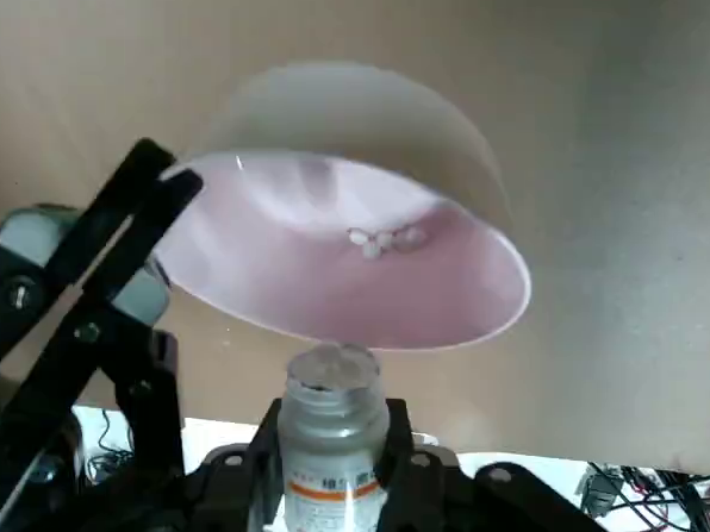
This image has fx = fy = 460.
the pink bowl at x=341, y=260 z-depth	20.1 cm
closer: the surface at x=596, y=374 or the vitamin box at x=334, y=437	the vitamin box at x=334, y=437
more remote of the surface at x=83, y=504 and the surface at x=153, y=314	the surface at x=153, y=314
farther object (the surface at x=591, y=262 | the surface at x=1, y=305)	the surface at x=591, y=262
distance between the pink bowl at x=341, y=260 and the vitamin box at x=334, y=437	9.5 cm
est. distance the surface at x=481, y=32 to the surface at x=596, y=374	32.3 cm
